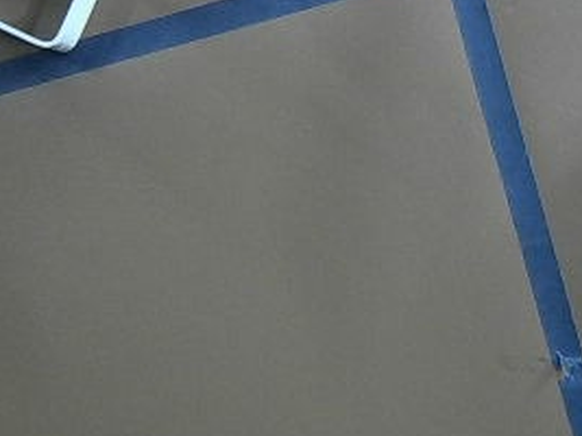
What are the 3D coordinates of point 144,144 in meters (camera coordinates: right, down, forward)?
(-0.044, -0.023, 0.319)

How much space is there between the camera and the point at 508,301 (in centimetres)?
30.8

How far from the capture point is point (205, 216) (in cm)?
31.8

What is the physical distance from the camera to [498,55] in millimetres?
306

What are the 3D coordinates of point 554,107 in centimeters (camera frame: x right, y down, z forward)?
(8.1, -3.4, 30.4)

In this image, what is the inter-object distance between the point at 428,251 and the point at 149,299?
87mm

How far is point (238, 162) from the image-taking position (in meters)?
0.32

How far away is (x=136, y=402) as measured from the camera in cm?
32.2

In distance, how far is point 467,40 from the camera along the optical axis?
12.08 inches

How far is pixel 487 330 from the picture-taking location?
0.31 metres

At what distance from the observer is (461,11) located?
1.006 ft

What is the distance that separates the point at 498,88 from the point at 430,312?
72 mm

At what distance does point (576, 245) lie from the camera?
305 mm

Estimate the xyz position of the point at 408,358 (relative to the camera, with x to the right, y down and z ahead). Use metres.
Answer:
(0.036, 0.044, 0.313)

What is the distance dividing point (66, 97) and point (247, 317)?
0.287 feet

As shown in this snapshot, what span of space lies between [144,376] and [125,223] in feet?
0.16

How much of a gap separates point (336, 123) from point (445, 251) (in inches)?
2.05
